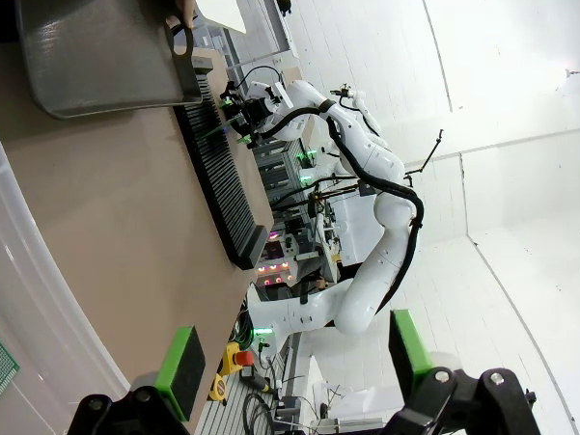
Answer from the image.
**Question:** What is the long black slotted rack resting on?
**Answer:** The black slotted rack is resting on the tan tabletop.

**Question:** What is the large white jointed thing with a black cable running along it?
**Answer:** A robot arm

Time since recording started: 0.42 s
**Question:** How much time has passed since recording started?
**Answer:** 0.42 s have passed since recording started.

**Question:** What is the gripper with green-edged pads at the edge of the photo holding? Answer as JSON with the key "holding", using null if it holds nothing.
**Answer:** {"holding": null}

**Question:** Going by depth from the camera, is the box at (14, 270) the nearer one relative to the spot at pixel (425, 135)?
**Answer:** yes

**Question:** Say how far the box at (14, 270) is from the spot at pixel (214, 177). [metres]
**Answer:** 0.542m

